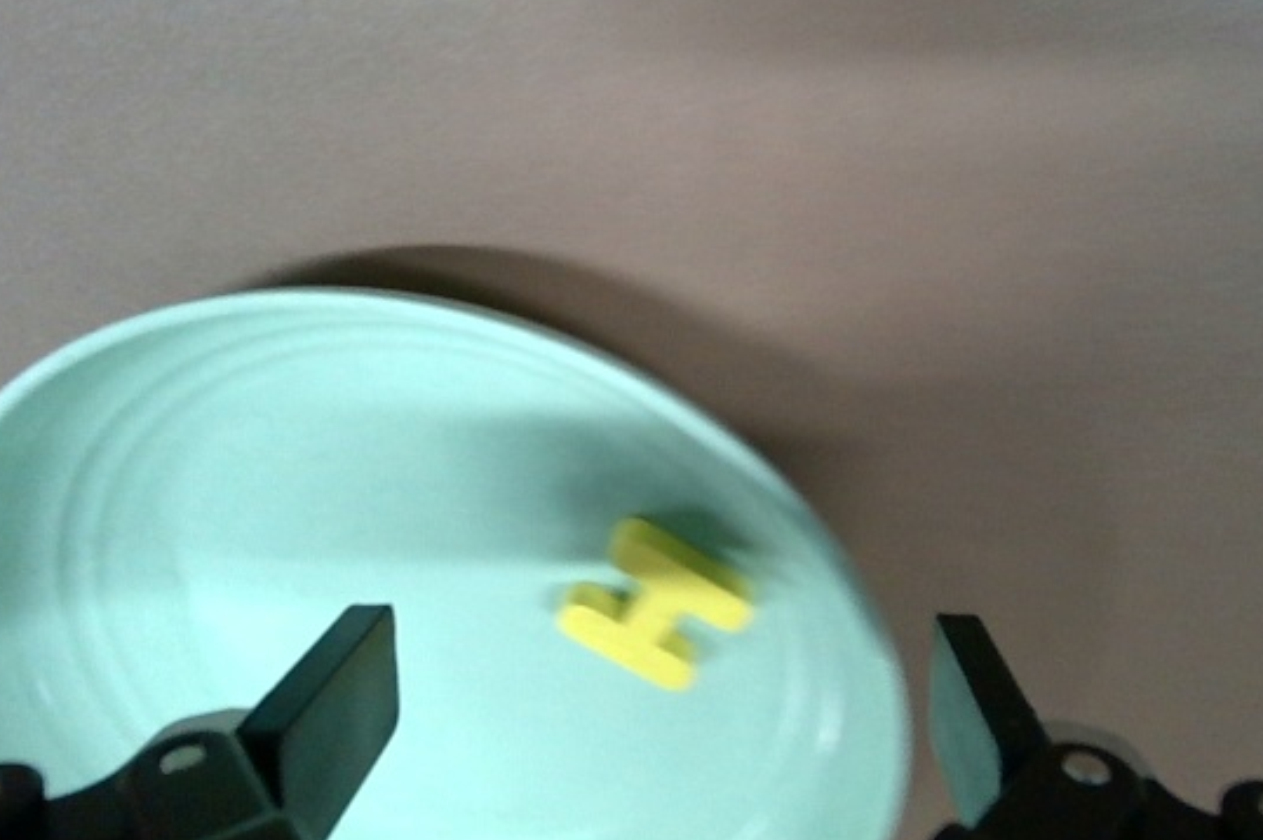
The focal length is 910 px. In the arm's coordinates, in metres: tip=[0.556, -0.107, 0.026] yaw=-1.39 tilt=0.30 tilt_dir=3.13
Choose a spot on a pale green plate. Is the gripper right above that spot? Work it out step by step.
Pale green plate: pixel (224, 470)
Going straight down, the gripper lands at: (677, 588)
Gap right in the picture ≈ -0.095 m
Gap up in the picture ≈ 0.020 m
Picture right, in the arm's axes = (cos(yaw), sin(yaw)) = (cos(-1.39), sin(-1.39)) = (0.180, -0.984)
Picture up, in the arm's axes = (-sin(yaw), cos(yaw)) = (0.984, 0.180)
Move = gap right × picture right + gap up × picture up = -0.095 × (0.180, -0.984) + 0.020 × (0.984, 0.180) = (0.003, 0.097) m
Goal = tip + move = (0.556, -0.107) + (0.003, 0.097) = (0.559, -0.010) m
Distance to move = √(0.003² + 0.097²) = 0.097 m
Lined up (within 0.02 m)? 0.097 ≥ 0.02, so no
